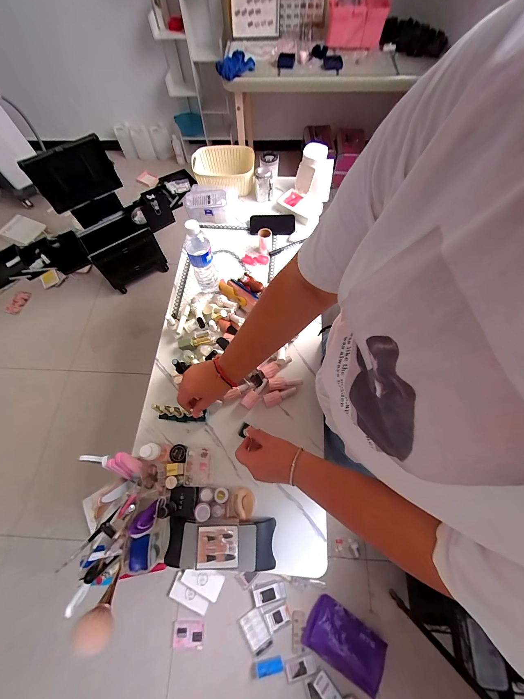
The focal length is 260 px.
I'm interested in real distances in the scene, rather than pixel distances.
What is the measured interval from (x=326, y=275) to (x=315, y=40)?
6.259 ft

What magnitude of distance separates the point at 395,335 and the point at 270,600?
132.5 cm

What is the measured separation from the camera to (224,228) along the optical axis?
0.881 m

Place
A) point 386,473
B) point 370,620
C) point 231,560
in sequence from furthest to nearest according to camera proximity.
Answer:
point 370,620 → point 231,560 → point 386,473

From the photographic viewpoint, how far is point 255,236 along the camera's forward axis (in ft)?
2.837

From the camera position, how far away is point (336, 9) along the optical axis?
50.50 inches

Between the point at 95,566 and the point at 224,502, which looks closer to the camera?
the point at 95,566

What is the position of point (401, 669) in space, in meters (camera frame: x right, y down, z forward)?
(0.516, 1.183, 0.970)

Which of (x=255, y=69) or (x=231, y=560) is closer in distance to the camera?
(x=231, y=560)

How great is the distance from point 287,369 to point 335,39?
171.2cm

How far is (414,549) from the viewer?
1.018 feet

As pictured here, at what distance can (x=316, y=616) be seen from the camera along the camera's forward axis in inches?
40.03

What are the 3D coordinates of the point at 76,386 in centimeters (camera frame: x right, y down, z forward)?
(-95.0, 18.8, 133.0)

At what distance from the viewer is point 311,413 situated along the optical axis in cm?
62.6

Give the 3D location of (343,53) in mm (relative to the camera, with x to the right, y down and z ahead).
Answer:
(409, -1474, 1301)

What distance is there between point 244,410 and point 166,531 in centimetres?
29.5

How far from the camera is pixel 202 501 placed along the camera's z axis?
541mm

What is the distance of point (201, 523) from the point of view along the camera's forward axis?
1.640ft

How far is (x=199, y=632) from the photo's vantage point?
40.28 inches

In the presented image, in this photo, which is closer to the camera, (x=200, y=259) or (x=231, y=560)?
(x=231, y=560)

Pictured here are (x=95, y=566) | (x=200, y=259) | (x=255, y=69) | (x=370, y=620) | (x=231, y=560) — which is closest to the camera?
(x=95, y=566)

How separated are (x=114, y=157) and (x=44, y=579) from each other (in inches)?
115.02
